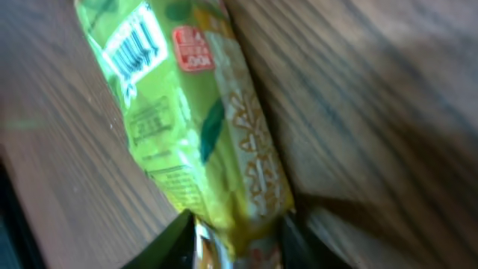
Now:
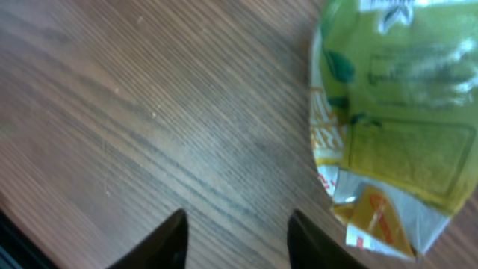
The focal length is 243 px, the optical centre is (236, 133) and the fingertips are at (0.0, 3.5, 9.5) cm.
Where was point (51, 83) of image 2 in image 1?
[51, 86]
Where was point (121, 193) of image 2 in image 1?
[84, 193]
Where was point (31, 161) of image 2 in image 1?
[33, 148]
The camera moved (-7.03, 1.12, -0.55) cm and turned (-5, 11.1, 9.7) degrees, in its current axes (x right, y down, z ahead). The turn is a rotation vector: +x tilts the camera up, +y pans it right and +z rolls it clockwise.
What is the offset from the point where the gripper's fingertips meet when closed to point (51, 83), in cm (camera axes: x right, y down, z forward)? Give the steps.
Match in image 1: (51, 86)
Lens distortion: small
Without the rotation = (51, 86) rotated by (5, -11.1, -9.7) degrees = (-51, 96)
Shift in x = -51 - 51 = -102 px
Pixels from centre = -51 - 236 = -287 px
Depth = (focal length * move right - pixels from centre * move ahead) / shift = (243 * (-7.03) - (-287) * (-0.55)) / (-102) = (-1708.29 - 157.85) / (-102) = -1866.14 / (-102) = 18.3 cm
Right of the camera ~ -14.1 cm
Down from the camera ~ -3.8 cm
Offset = (right, down, depth) - fingertips = (-14.1, -3.8, 18.3) - (0.0, 3.5, 9.5) = (-14.1, -7.3, 8.8) cm
Between the fingers? no
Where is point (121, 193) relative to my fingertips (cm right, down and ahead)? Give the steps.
Match in image 1: (84, 193)
Lens distortion: small
Without the rotation = (84, 193) rotated by (5, -11.1, -9.7) degrees = (27, 210)
Shift in x = 27 - 121 = -94 px
Pixels from centre = 27 - 236 = -209 px
Depth = (focal length * move right - pixels from centre * move ahead) / shift = (243 * (-7.03) - (-209) * (-0.55)) / (-94) = (-1708.29 - 114.95) / (-94) = -1823.24 / (-94) = 19.4 cm
Right of the camera ~ -9.3 cm
Down from the camera ~ 4.9 cm
Offset = (right, down, depth) - fingertips = (-9.3, 4.9, 19.4) - (0.0, 3.5, 9.5) = (-9.3, 1.4, 9.9) cm
Between the fingers? no
